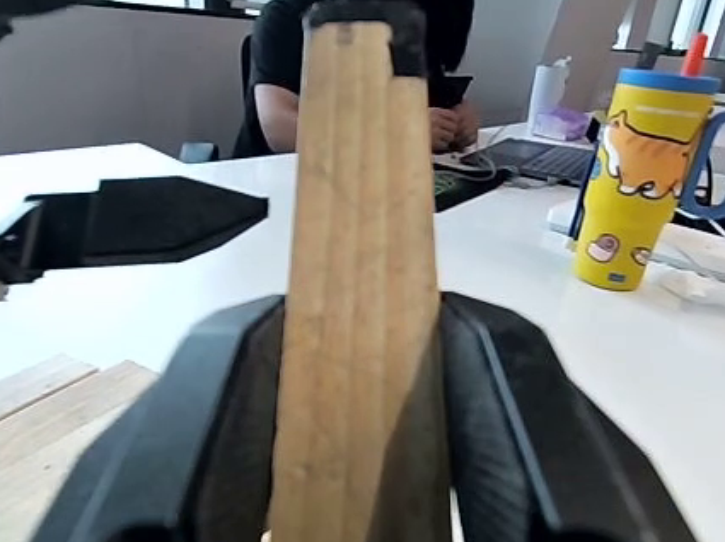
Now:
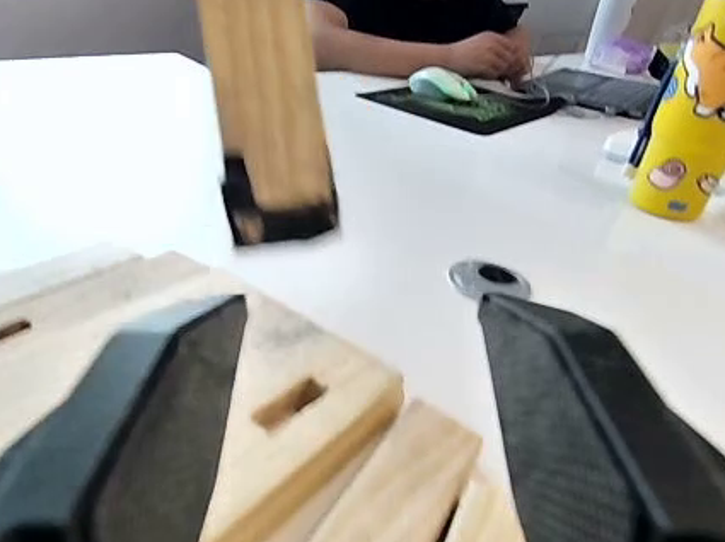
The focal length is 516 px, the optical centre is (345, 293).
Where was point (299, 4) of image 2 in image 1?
moved
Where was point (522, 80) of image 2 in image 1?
[470, 152]
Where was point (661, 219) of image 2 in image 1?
[603, 289]
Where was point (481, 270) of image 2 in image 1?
hidden
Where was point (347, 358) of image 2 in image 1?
hidden
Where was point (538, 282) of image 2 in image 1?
hidden
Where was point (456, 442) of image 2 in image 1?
out of view
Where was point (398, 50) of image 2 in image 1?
hidden
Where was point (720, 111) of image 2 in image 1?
[642, 189]
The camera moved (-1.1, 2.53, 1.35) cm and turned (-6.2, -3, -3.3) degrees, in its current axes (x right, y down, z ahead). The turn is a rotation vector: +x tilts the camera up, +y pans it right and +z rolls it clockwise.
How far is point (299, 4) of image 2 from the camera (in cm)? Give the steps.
In image 1: it moved, so can't triangulate
Depth ≈ 12.4 cm
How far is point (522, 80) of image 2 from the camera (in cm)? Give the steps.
In image 1: (470, 152)
Lens distortion: small
Corrected for the turn = (470, 152) rotated by (6.2, 3, 3.3) degrees = (514, 96)
Disparity in y = 96 - 80 = 16 px
Pixels from centre = 96 - 293 = -197 px
Depth = (focal length · move down - pixels from centre · move ahead) / disparity = (516 · 2.53 - (-197) · 1.35) / 16 = (1305.48 - (-265.95)) / 16 = 1571.43 / 16 = 98.2 cm
